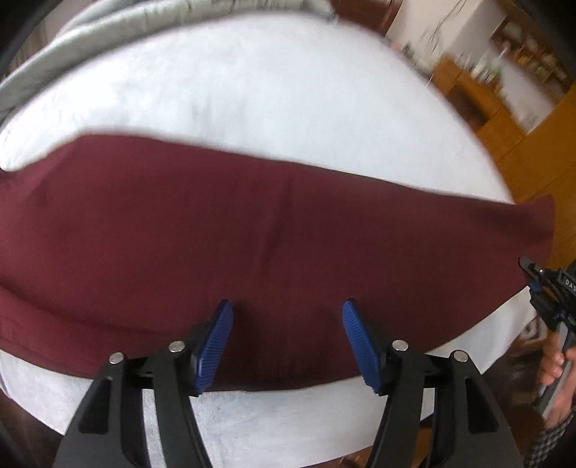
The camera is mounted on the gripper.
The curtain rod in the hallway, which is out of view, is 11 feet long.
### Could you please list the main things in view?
Maroon cloth, white bed-like surface, grippers, wooden furniture

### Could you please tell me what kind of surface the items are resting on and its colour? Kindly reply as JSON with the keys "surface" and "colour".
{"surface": "padded, cloth-covered surface like a bed", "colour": "white"}

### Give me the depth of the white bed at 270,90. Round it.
roughly 27 cm

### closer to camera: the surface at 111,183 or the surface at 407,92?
the surface at 111,183

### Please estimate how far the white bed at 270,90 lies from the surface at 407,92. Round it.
roughly 49 cm

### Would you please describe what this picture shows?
A dark maroon cloth is spread across a white, bed-like surface, with black and blue gripper fingers in the foreground and another gripper holding the cloth at the right.

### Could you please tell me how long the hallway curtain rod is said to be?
11 feet

